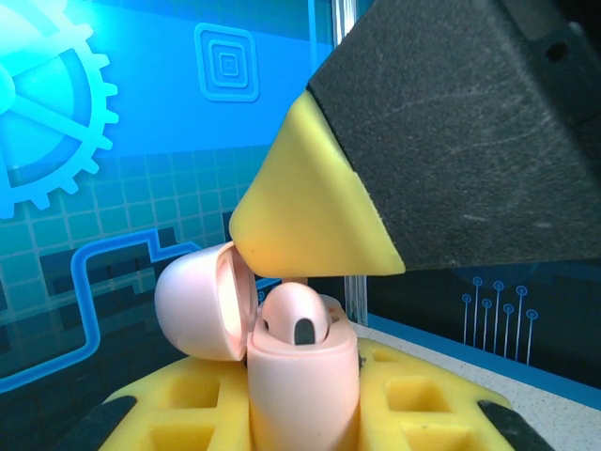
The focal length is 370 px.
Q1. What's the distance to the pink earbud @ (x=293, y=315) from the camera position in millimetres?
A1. Approx. 73 millimetres

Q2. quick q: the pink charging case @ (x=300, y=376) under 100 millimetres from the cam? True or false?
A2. True

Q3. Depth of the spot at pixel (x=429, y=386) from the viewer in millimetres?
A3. Approx. 78 millimetres

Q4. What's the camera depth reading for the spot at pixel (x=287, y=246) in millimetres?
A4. Approx. 71 millimetres

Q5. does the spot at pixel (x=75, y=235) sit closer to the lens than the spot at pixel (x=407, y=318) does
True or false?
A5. True

